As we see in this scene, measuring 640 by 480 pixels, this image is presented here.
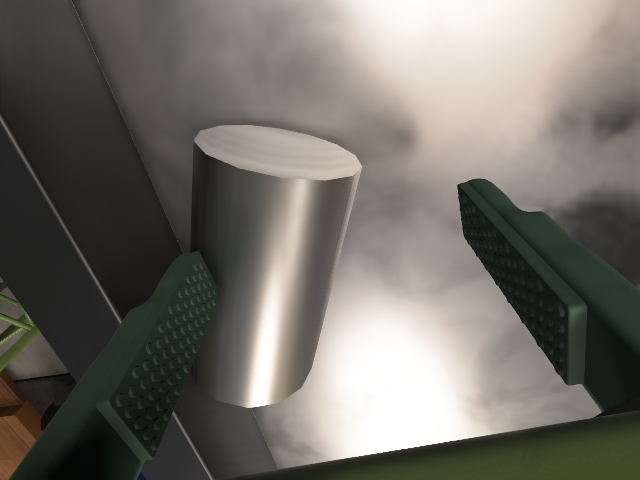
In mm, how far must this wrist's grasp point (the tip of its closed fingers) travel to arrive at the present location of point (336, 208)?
14

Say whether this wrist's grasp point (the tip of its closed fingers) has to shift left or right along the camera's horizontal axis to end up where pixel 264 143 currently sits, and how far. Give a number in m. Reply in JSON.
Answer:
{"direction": "left", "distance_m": 0.027}

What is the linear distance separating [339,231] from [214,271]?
0.177 feet

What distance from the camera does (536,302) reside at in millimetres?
85

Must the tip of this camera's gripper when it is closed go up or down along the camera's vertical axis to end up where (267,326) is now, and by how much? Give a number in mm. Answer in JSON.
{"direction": "down", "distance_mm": 36}

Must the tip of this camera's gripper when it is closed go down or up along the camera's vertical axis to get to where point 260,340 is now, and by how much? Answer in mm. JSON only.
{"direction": "down", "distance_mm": 43}

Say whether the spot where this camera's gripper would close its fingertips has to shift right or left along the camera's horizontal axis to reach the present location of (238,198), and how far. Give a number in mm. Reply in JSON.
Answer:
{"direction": "left", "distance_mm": 33}

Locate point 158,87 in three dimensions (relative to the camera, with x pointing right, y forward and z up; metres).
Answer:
(-0.078, 0.184, 0.074)

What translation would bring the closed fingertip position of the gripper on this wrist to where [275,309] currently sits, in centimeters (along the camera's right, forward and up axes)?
(-2.2, 1.4, -2.8)

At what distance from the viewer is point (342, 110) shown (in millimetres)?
186

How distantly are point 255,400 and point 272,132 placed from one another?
13.0 cm

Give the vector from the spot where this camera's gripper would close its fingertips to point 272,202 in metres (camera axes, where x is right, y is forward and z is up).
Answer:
(-0.020, -0.011, 0.014)

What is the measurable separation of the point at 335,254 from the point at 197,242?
59mm

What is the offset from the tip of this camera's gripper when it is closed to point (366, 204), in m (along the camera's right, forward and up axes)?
(0.022, 0.063, 0.020)

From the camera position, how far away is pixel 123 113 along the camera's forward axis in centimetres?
19.1

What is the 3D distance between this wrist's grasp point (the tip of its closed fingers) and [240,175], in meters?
0.041

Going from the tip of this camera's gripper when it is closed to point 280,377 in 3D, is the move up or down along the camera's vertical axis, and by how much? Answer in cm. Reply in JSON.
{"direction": "down", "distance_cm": 6.5}

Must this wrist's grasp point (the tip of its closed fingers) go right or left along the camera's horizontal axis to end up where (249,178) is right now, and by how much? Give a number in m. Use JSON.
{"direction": "left", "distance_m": 0.028}

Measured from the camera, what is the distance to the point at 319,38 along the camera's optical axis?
17.2 centimetres

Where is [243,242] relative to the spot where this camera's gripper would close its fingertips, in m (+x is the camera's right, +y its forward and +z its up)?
(-0.032, -0.002, 0.000)
